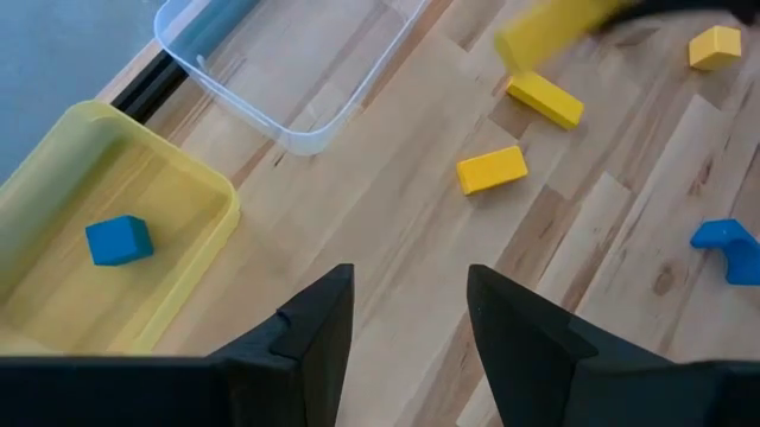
With the camera's leftward direction counted as positive, is the sideways correction the gripper needs to line up with the blue cube near column 120, row 243 negative or positive?
[1] negative
[2] positive
[2] positive
If the blue cube near column 120, row 243 were moved farther out on its current side of the gripper, which way would it go in the image, right or left?
[1] right
[2] left
[2] left
Suppose I mirror this picture across its horizontal axis. Would the yellow plastic bin near column 101, row 172 then appear on the right or left?
[1] left
[2] right
[1] left
